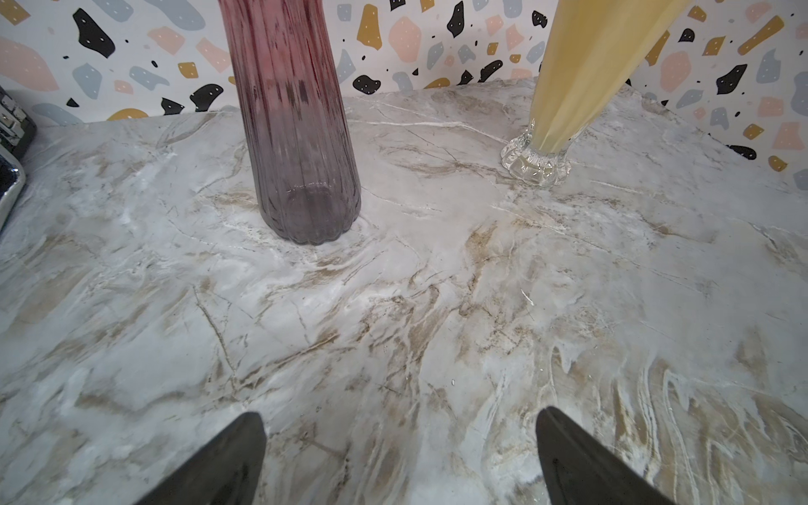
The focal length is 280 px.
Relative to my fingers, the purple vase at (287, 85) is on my left.
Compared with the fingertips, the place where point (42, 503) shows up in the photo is lower.
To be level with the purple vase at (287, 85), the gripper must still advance 16.2cm.
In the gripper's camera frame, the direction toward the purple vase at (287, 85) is up.
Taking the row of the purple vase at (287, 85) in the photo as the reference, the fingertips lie below it.
